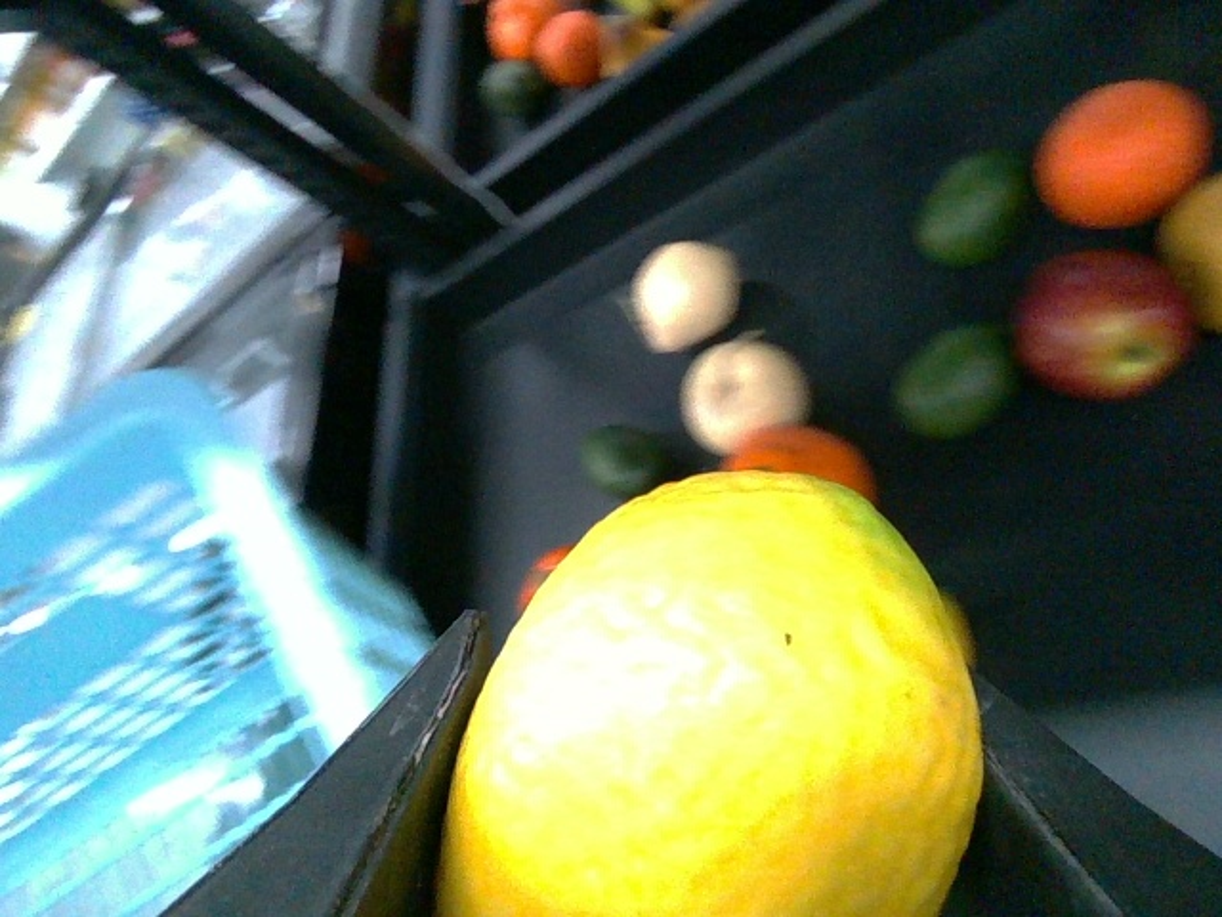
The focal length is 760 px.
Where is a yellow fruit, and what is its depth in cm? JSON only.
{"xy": [728, 721], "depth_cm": 6.2}
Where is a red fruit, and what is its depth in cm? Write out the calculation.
Pixel: (1104, 329)
Edge pixels: (1105, 251), (1105, 398)
Size in pixels = 398 - 251 = 147 px
True size ≈ 8.7 cm
Depth = focal length * true size / size in pixels = 760 * 8.7 / 147 = 45.0 cm
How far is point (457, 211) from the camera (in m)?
0.784
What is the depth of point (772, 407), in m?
0.537
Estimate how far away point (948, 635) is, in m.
0.073
